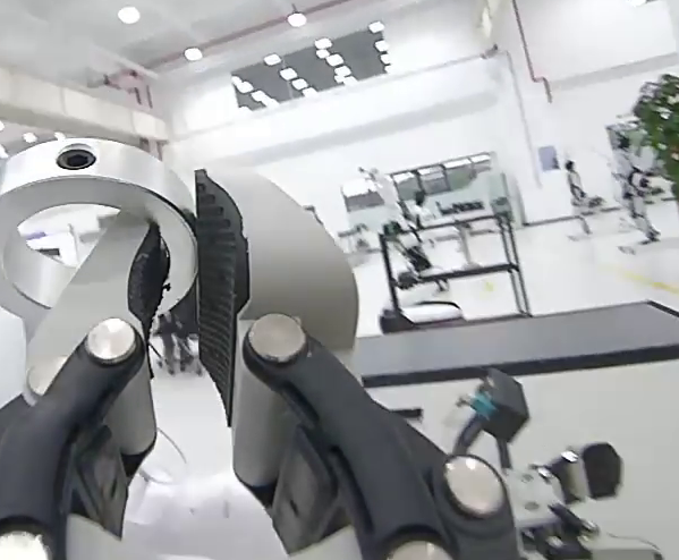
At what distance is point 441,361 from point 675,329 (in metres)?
0.393

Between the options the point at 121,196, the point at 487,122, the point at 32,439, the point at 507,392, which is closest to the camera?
the point at 32,439

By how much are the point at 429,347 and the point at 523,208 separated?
6.294 meters

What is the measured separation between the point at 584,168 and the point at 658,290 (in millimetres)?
1999

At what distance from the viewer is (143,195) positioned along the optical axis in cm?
11.5

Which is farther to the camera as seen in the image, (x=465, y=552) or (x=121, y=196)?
(x=121, y=196)

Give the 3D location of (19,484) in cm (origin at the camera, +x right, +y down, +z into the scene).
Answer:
(-3.9, 2.5, 6.3)

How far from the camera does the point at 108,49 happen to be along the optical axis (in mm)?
6391

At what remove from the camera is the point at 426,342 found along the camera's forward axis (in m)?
1.276

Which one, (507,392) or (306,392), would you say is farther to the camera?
(507,392)

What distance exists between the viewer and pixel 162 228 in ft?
0.399

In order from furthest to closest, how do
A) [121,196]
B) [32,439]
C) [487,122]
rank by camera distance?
1. [487,122]
2. [121,196]
3. [32,439]

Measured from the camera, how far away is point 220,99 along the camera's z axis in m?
7.620

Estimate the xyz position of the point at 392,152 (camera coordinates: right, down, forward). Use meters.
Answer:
(0.638, -1.695, 7.425)

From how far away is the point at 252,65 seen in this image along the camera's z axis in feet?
24.683

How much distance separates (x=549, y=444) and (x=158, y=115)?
7877 millimetres

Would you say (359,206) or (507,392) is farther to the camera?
(359,206)

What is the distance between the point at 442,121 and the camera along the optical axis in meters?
7.338

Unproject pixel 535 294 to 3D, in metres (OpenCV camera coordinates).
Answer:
(1.940, 0.138, 6.121)

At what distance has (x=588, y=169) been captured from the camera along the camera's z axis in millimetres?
6822

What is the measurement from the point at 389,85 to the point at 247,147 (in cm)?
216.0

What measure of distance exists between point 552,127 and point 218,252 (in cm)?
752.5

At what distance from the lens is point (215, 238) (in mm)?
117
